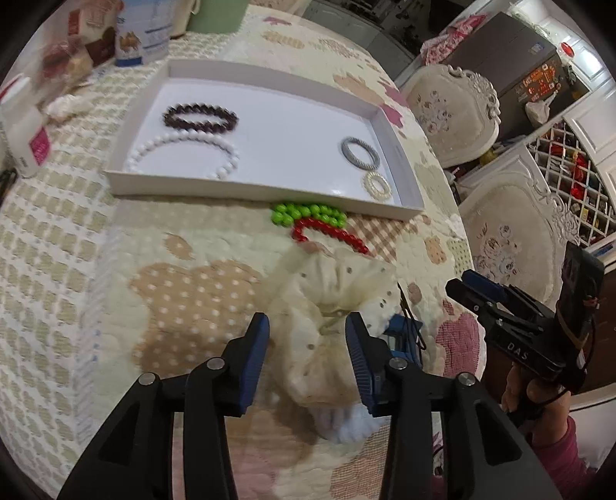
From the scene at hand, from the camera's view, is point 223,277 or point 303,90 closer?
point 223,277

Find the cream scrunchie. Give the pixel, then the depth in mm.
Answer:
(330,292), 171 mm

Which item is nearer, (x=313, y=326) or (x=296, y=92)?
(x=313, y=326)

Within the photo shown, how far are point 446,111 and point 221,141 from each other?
86.4cm

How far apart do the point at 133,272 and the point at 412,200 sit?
1.028 ft

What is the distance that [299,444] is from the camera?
0.490 ft

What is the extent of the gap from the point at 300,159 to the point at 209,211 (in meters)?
0.117

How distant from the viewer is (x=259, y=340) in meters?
0.097

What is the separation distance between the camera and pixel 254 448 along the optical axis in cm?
13.5

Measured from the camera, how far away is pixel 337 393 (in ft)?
0.409

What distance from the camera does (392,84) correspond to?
521 millimetres

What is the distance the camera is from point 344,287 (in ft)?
0.569

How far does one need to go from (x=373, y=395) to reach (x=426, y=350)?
0.217 m

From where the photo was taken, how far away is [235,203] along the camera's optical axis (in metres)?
0.197

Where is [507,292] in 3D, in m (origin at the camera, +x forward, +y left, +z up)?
(0.187, -0.215, -0.037)

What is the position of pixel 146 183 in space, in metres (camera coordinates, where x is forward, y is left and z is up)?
(0.146, 0.126, 0.058)

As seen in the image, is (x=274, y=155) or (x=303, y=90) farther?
(x=303, y=90)

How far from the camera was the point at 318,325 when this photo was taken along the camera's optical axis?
0.491 feet
